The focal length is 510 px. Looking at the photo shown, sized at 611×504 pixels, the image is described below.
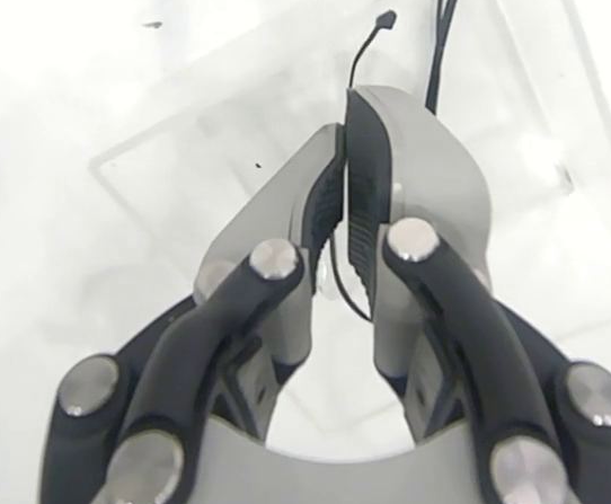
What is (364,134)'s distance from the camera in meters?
0.101

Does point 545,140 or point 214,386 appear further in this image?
point 545,140

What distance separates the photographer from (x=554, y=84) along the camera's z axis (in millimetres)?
124

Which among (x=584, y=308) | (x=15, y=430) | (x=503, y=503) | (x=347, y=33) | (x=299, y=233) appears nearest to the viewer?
(x=503, y=503)

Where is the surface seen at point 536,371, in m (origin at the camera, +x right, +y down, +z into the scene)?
(0.034, 0.016, 0.078)

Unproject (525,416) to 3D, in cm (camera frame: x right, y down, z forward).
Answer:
(2.8, 2.0, 6.9)

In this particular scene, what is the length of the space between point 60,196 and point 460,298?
0.122 meters

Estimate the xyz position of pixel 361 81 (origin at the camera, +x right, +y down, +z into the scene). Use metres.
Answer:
(0.015, -0.045, 0.125)

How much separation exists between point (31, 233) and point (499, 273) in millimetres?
145

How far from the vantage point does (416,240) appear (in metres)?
0.083

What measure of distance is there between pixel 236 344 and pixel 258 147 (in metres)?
0.071

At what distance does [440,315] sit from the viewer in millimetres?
79

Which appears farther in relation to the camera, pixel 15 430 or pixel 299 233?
pixel 15 430

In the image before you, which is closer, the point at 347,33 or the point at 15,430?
the point at 347,33

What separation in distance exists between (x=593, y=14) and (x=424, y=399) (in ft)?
0.331

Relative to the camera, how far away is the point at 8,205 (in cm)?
15.4

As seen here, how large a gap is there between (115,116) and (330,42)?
0.203 feet

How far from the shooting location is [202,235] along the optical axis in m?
0.158

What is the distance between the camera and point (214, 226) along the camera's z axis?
0.156 m

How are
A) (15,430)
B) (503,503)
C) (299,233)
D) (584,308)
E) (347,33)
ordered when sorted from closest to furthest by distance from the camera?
(503,503)
(299,233)
(347,33)
(584,308)
(15,430)

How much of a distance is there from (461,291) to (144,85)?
0.316 feet

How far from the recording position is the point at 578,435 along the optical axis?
0.238 feet

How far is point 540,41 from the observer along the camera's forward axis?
117 mm
